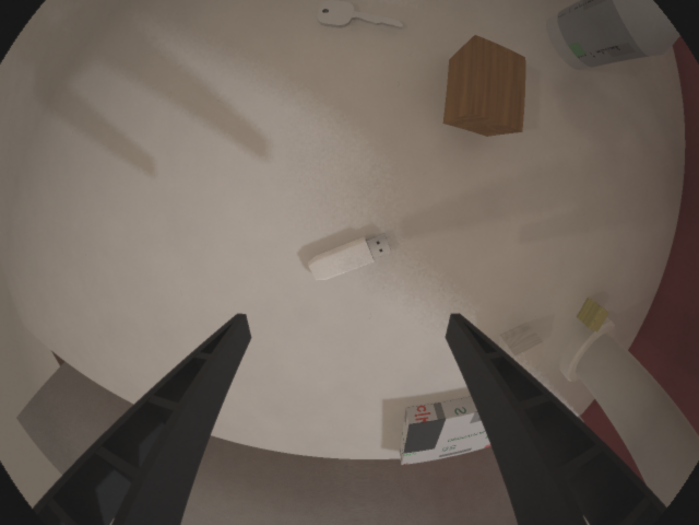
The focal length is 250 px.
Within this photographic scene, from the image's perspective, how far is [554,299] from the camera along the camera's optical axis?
172mm

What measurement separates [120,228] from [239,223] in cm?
12.6

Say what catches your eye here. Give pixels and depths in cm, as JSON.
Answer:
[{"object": "USB stick", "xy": [348, 257], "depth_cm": 15.1}, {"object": "block", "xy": [485, 89], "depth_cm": 8.6}, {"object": "box", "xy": [441, 431], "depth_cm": 20.7}]

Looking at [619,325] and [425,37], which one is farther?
[619,325]

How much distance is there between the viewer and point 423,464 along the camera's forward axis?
420 mm

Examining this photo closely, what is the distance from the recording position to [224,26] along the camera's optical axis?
0.098 meters

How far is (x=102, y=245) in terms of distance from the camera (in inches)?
6.15

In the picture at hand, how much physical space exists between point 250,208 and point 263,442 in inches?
11.76

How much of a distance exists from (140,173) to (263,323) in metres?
0.155

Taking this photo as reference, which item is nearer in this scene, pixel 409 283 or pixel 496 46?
pixel 496 46

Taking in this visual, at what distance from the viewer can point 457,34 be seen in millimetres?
101

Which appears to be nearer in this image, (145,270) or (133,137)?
(133,137)

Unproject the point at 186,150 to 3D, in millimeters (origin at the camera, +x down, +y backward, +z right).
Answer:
(-75, -131, -110)

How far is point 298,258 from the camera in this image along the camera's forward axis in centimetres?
16.0

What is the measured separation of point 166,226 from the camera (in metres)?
0.151

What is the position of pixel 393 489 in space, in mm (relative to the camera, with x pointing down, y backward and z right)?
(473, -364, 92)

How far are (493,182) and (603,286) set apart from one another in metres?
0.198

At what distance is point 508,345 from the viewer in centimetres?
17.0
